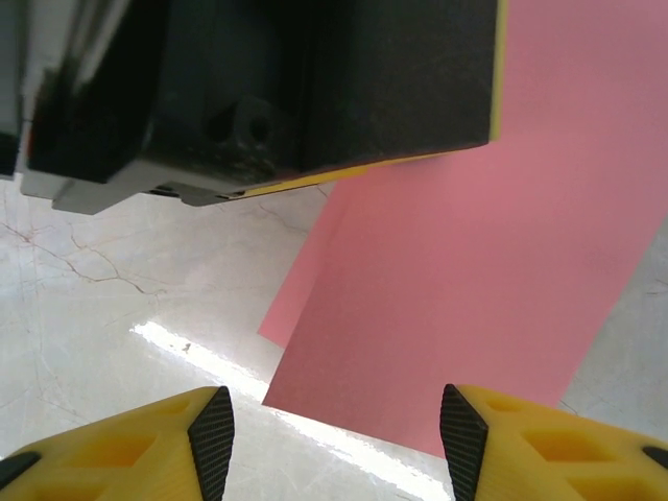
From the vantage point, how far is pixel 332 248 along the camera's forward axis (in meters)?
0.143

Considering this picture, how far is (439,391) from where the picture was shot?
139 mm

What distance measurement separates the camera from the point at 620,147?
0.432 feet

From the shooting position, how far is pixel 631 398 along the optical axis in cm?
13.2

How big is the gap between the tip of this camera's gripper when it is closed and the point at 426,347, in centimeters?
5.7

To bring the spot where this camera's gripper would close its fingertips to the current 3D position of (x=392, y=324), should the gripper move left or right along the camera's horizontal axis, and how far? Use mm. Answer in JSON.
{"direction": "right", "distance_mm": 20}

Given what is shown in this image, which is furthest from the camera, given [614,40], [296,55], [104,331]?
[104,331]

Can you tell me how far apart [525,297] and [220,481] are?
0.107 metres

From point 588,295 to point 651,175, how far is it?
0.142ft

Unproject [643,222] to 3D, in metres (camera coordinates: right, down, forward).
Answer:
(0.102, -0.009, 0.131)

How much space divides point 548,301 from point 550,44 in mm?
85

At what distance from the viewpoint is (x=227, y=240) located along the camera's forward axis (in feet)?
0.485

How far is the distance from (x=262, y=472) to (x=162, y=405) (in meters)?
0.084

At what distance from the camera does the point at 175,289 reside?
150 mm

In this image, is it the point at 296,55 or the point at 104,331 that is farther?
the point at 104,331

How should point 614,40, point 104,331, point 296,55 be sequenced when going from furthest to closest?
point 104,331, point 614,40, point 296,55

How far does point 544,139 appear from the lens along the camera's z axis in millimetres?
135

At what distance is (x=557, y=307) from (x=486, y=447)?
85 mm

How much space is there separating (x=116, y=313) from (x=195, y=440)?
0.100m

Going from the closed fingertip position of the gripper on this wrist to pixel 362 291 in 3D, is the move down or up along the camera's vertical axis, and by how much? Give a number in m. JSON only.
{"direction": "up", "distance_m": 0.021}

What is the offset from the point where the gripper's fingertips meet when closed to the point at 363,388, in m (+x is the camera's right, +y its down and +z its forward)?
(0.011, 0.013, 0.050)

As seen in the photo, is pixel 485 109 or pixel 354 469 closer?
pixel 485 109

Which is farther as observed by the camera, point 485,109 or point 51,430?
point 51,430

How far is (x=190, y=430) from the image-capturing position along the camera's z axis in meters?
0.070

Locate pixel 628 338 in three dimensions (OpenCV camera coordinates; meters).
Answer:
(0.097, 0.028, 0.132)

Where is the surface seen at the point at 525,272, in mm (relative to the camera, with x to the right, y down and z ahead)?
(65, 7, 136)

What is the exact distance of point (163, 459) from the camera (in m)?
0.061
